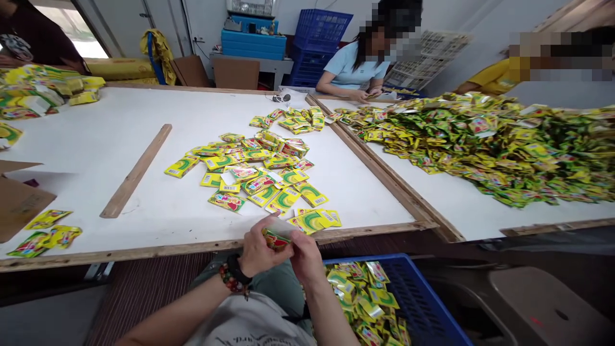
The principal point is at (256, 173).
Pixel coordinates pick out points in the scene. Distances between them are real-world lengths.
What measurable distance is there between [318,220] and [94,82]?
46.52 inches

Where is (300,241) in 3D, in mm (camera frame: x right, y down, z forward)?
(74, 151, 252)

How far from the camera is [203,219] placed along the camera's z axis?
0.39m

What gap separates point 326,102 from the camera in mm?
1024

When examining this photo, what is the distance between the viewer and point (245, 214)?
15.82 inches

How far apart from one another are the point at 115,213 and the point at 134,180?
0.12 metres

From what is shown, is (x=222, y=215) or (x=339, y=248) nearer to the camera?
(x=222, y=215)

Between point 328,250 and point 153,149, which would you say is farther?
point 328,250

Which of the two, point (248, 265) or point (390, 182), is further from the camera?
point (390, 182)

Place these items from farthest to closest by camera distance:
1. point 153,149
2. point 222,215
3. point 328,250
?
point 328,250 → point 153,149 → point 222,215

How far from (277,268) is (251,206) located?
0.28 m

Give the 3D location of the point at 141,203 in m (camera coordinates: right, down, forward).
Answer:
(-0.313, 0.112, 0.409)

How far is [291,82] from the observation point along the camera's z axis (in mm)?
2297

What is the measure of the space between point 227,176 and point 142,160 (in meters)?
0.30

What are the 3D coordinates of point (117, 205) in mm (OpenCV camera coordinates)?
(-347, 107, 375)

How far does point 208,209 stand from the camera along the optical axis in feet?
1.34

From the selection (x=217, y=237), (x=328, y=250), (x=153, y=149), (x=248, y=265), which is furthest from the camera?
(x=328, y=250)

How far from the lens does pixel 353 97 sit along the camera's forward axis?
102.3 centimetres

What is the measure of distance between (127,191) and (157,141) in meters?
0.27

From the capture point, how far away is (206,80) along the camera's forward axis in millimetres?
2175

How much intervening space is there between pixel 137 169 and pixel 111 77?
1.73 meters

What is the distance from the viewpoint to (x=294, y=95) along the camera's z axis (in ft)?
3.35

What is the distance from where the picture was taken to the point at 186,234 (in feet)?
1.19
